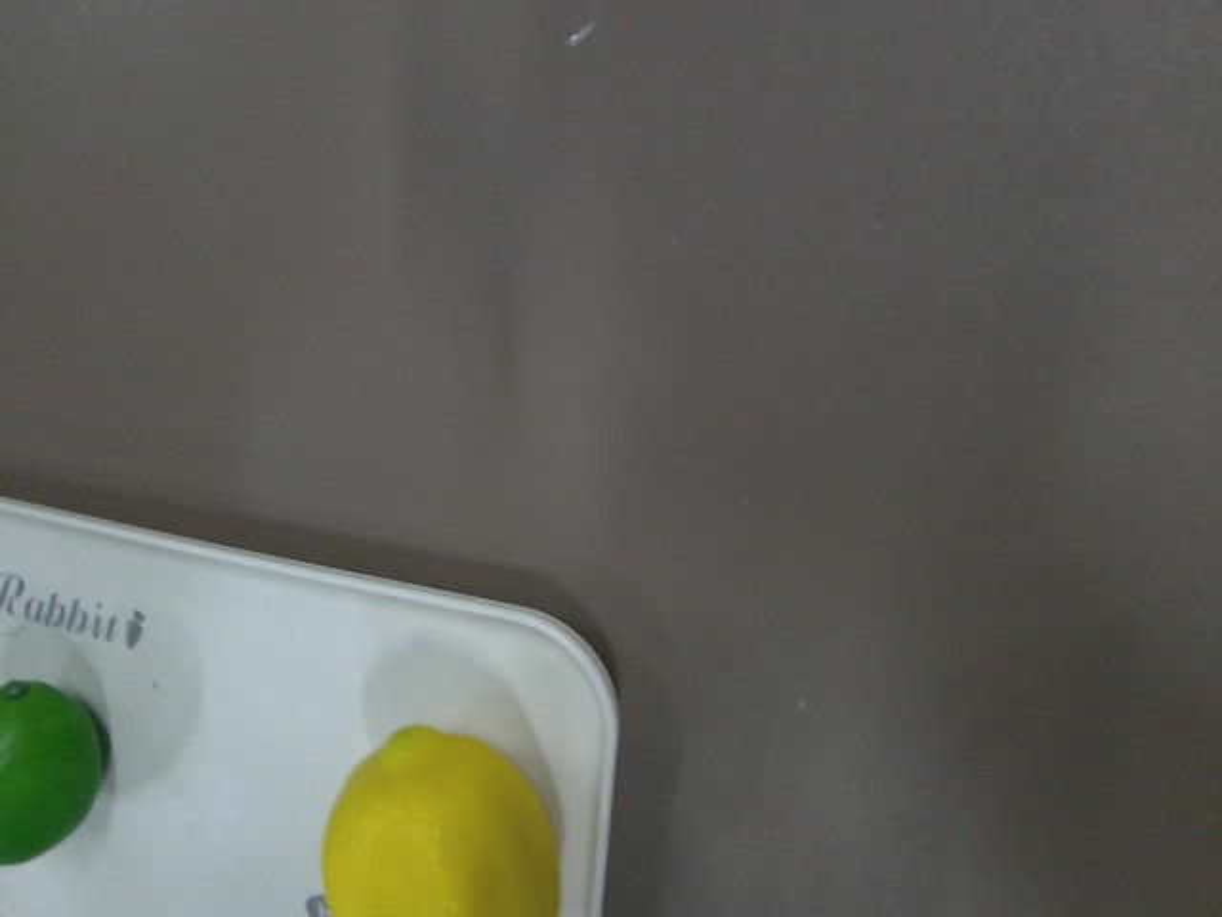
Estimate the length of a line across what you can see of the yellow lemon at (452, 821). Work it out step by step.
Actual size ≈ 6.5 cm
Edge pixels: (329, 821), (548, 821)
Apparent size = 548 - 329 = 219 px
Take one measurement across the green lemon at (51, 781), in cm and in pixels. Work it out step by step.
Actual size ≈ 5.8 cm
Edge pixels: (51, 686), (51, 847)
Apparent size = 847 - 686 = 161 px
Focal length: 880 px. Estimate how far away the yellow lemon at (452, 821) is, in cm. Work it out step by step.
Depth = focal length × actual size / apparent size = 880 × 6.5 / 219 = 26.1 cm
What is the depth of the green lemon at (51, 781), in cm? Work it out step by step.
Depth = focal length × actual size / apparent size = 880 × 5.8 / 161 = 31.7 cm
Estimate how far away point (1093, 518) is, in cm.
22.2
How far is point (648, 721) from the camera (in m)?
0.274
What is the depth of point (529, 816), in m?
0.267
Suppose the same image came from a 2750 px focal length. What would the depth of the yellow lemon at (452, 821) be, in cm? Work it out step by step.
Depth = focal length × actual size / apparent size = 2750 × 6.5 / 219 = 81.6 cm
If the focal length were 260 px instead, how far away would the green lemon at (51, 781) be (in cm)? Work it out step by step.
Depth = focal length × actual size / apparent size = 260 × 5.8 / 161 = 9.4 cm
